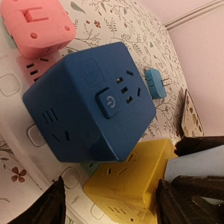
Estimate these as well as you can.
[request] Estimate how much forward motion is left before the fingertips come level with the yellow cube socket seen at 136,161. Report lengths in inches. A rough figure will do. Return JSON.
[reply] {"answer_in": 1}
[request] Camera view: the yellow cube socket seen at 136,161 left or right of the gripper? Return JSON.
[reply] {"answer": "right"}
